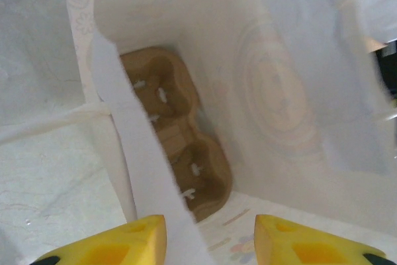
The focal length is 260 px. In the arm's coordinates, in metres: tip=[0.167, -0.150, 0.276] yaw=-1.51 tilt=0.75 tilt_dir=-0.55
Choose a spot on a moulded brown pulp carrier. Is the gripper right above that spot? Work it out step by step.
Moulded brown pulp carrier: at (178, 136)
Where the gripper would land: (109, 186)
Gap right in the picture: about 0.075 m
Gap up in the picture: about 0.060 m
Picture right, in the arm's axes = (cos(yaw), sin(yaw)) = (cos(-1.51), sin(-1.51)) = (0.061, -0.998)
Picture up, in the arm's axes = (-sin(yaw), cos(yaw)) = (0.998, 0.061)
Move = gap right * picture right + gap up * picture up = 0.075 * (0.061, -0.998) + 0.060 * (0.998, 0.061) = (0.064, -0.071) m
Goal = tip + move = (0.167, -0.150) + (0.064, -0.071) = (0.231, -0.221) m
Length of the move = sqrt(0.064^2 + (-0.071)^2) = 0.096 m
Lined up (within 0.02 m)? 0.096 >= 0.02, so no
